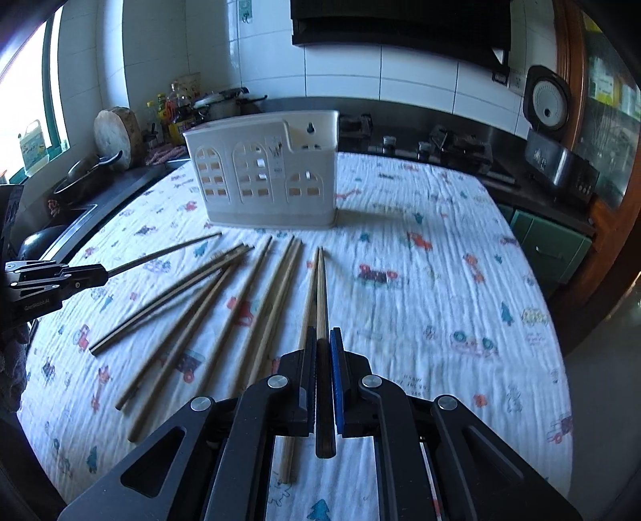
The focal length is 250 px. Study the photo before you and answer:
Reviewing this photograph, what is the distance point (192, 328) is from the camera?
20.8 cm

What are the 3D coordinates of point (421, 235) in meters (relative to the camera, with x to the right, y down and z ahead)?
(0.137, -0.051, 0.310)

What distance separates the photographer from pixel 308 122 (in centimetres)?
27.2

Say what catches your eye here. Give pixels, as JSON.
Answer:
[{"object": "rice cooker", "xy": [547, 104]}]

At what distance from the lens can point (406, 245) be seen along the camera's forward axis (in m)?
0.29

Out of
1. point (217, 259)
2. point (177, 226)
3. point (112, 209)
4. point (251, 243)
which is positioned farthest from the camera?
point (112, 209)

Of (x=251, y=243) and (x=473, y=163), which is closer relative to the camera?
(x=251, y=243)

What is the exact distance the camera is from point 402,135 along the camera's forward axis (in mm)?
785

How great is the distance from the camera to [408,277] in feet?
0.84

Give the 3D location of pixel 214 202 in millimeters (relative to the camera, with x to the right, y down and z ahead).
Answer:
(-147, -98, 313)

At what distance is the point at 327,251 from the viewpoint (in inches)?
11.28

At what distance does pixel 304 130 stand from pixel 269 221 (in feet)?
0.42

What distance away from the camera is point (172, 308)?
0.753 feet

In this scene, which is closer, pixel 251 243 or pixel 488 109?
pixel 251 243

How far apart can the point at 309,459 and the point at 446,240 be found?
30.0 cm

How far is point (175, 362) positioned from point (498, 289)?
0.35 meters

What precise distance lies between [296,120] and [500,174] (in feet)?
2.24

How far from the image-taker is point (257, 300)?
23.6 cm
